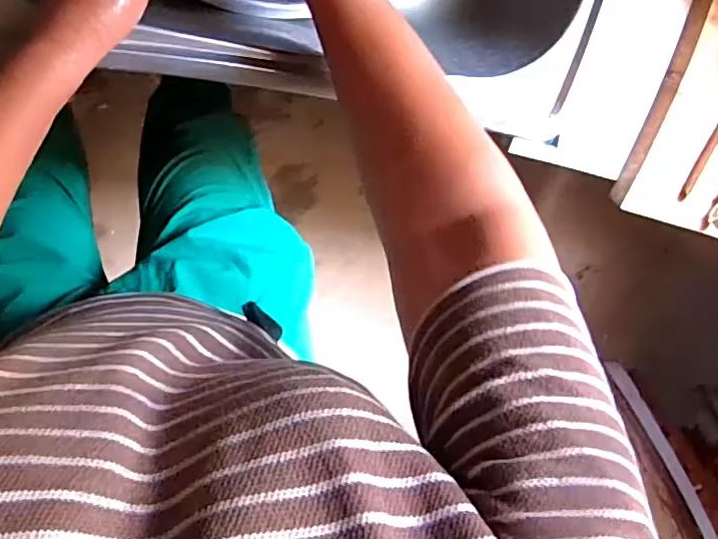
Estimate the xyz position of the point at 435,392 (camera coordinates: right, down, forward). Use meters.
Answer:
(0.038, 0.057, 0.290)

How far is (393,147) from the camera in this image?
0.34m

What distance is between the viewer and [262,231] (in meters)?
0.66

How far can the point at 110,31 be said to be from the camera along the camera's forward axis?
0.978 ft

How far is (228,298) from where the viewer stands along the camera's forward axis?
1.867 feet

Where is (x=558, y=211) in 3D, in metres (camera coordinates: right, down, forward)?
(0.598, -0.169, 1.757)

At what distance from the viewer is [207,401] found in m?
0.28

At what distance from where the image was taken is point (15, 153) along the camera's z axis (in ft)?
0.93

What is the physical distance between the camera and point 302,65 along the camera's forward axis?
1.356 feet

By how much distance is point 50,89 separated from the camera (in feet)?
0.93

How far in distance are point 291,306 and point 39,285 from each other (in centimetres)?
24.9

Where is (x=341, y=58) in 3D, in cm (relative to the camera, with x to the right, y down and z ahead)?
(-0.5, -12.7, 36.2)

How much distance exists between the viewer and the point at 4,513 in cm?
17.8
